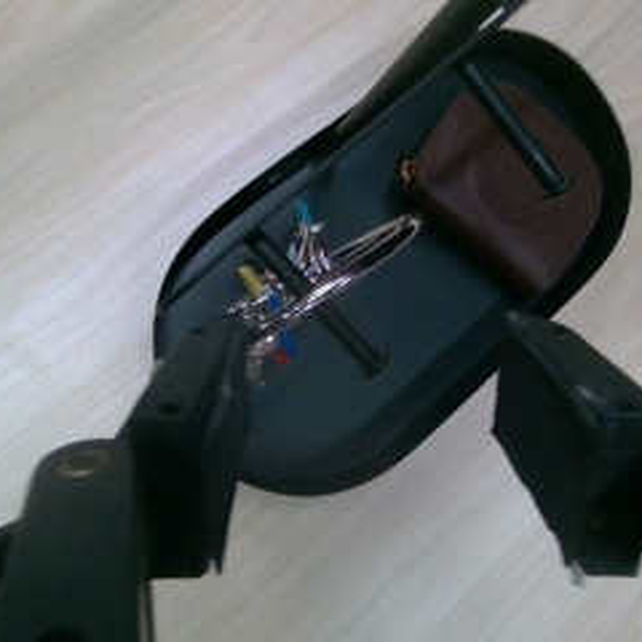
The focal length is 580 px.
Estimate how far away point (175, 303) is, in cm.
29.2
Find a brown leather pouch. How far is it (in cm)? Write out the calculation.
Position in the image: (474, 188)
Opposite edges: (438, 123), (582, 244)
Apparent size = sqrt((582 - 438)**2 + (244 - 123)**2) = 188 px
Physical size ~ 10.5 cm
Depth = focal length * physical size / apparent size = 580 * 10.5 / 188 = 32.4 cm
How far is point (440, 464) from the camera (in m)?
0.32
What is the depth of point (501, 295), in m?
0.34
